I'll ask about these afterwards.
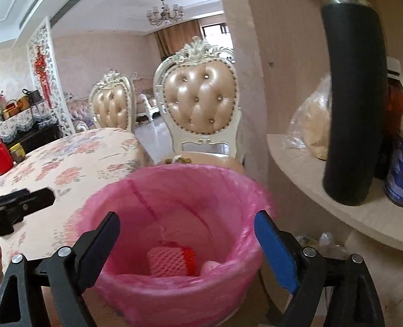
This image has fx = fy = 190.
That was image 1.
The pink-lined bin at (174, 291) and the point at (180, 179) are two hundred thirteen millimetres apart.
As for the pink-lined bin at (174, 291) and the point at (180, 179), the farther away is the point at (180, 179).
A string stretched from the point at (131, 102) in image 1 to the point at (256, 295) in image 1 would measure one thousand three hundred sixteen millimetres.
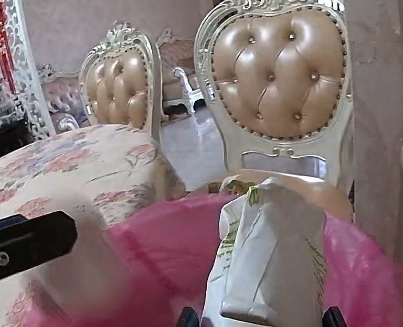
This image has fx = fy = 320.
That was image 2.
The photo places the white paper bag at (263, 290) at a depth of ninety-eight millimetres.
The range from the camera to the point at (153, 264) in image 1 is two hundred eighty-seven millimetres.
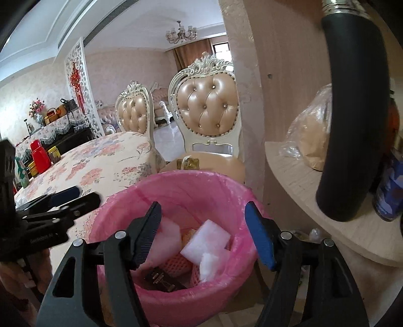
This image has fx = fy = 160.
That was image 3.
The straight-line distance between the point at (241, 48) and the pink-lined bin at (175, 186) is three hundred six millimetres.
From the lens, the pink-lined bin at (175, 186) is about two hundred ninety-one millimetres away.
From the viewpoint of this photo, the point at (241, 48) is two hundred thirty-five millimetres away.
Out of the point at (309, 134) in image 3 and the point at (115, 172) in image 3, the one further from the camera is the point at (115, 172) in image 3.
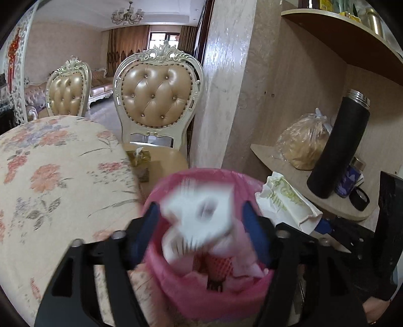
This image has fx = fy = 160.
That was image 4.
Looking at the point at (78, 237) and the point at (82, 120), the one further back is the point at (82, 120).
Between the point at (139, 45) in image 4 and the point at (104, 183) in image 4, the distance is five thousand four hundred fifty-four millimetres.
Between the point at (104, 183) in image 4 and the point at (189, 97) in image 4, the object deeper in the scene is the point at (189, 97) in image 4.
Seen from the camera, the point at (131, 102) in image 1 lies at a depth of one thousand two hundred eighteen millimetres.
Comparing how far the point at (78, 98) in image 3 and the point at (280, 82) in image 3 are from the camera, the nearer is the point at (280, 82) in image 3.
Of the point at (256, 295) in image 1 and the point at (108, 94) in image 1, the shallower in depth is the point at (256, 295) in image 1.
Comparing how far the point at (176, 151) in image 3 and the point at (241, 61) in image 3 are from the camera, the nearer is the point at (241, 61) in image 3.
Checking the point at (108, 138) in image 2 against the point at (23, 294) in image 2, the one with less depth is the point at (23, 294) in image 2.
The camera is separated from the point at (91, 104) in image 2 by one thousand five hundred forty millimetres.
